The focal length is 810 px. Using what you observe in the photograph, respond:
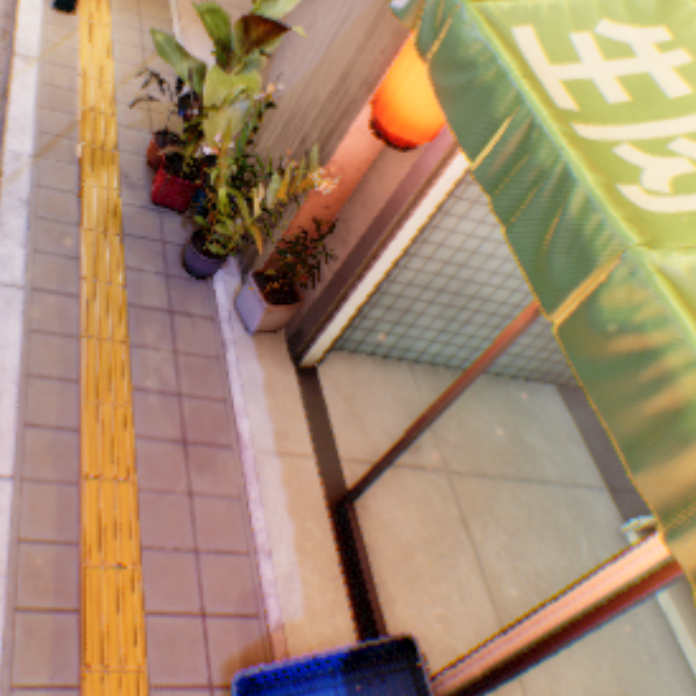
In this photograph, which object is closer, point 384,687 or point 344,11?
point 384,687

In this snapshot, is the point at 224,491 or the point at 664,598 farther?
the point at 664,598

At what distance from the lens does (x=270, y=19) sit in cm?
513

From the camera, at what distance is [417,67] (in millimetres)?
4344

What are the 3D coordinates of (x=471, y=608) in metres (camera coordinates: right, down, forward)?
(0.69, 1.53, 5.56)

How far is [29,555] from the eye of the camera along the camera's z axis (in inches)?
167

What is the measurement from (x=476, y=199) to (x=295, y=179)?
1165 mm

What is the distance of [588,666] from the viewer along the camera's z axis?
5.78 metres

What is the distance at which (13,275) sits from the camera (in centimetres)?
520

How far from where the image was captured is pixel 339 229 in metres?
5.66

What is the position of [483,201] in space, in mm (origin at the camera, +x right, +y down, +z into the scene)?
(850, -981, 5400)

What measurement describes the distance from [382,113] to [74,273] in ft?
8.00

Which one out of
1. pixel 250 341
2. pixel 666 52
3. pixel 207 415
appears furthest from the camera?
pixel 250 341

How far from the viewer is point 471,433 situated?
21.5ft

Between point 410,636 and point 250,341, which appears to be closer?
point 410,636

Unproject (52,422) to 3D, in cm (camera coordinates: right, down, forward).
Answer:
(-176, 43, 473)

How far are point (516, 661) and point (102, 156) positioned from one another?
15.1ft

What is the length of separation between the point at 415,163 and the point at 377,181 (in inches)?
16.5

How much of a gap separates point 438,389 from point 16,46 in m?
4.71

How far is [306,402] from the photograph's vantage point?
587 centimetres

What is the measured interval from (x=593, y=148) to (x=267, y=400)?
347cm

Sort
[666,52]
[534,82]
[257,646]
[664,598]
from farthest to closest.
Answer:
[664,598]
[257,646]
[666,52]
[534,82]

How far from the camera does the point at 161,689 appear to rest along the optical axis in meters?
4.25
